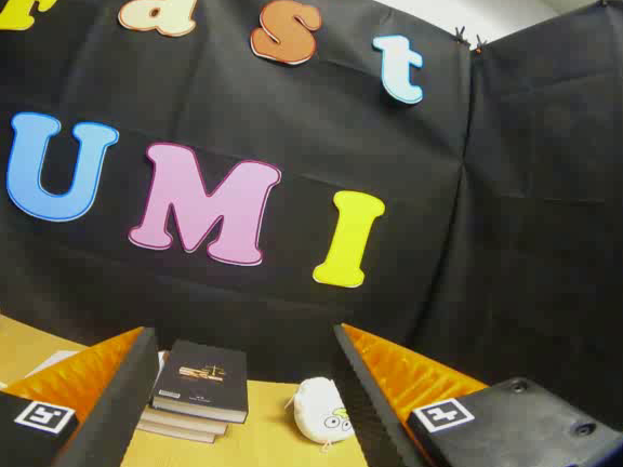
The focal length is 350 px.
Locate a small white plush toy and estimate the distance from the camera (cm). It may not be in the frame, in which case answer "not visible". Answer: (x=322, y=412), 63 cm
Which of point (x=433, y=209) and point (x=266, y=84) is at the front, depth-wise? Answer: point (x=266, y=84)
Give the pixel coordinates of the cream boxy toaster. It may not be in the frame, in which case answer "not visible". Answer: not visible
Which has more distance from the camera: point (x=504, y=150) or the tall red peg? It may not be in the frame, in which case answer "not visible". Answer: not visible
